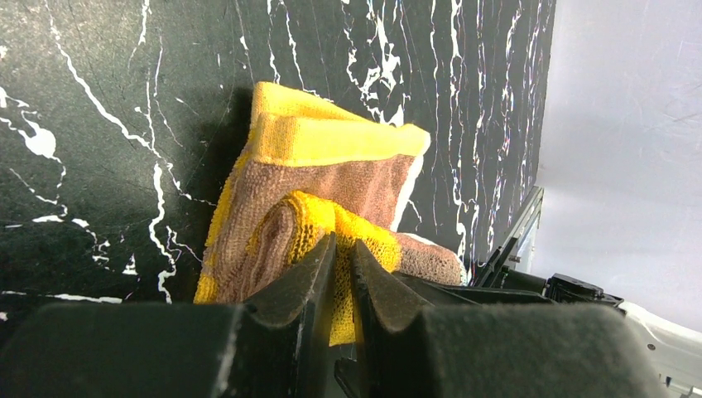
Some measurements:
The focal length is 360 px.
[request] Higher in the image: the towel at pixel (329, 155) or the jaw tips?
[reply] the towel at pixel (329, 155)
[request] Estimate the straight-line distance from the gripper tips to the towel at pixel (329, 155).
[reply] 0.040 metres
